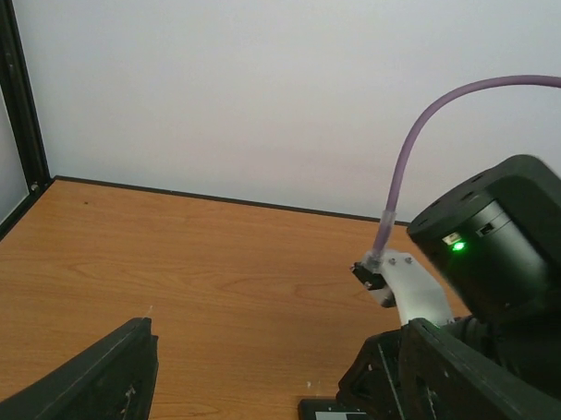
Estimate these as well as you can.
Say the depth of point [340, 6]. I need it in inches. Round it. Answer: approx. 21 in
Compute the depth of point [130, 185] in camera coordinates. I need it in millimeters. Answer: approx. 675 mm
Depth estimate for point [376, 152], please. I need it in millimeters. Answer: approx. 671 mm
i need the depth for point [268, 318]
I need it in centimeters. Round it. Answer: approx. 47 cm
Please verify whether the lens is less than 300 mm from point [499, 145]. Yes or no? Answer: no
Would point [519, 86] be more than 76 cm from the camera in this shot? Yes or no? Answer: no
